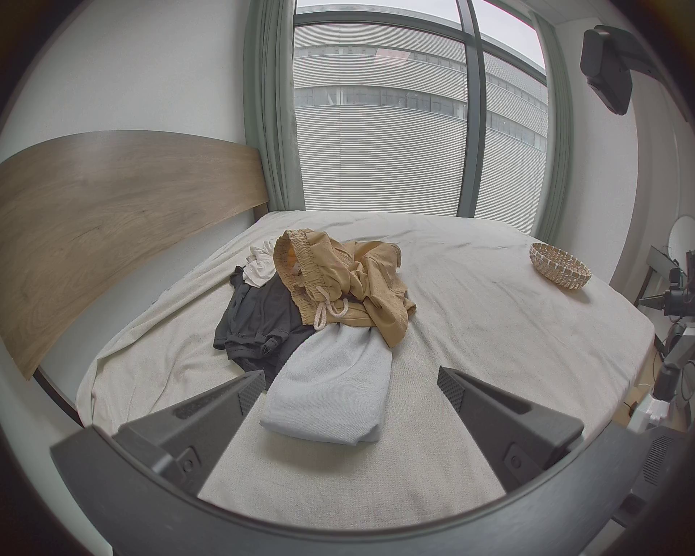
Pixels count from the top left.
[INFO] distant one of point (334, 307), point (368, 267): point (368, 267)
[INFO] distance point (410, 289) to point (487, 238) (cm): 75
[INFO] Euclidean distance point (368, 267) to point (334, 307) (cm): 12
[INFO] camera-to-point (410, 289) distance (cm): 45
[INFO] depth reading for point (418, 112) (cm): 109
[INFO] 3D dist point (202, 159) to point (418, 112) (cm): 147
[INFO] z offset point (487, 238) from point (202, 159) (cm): 28
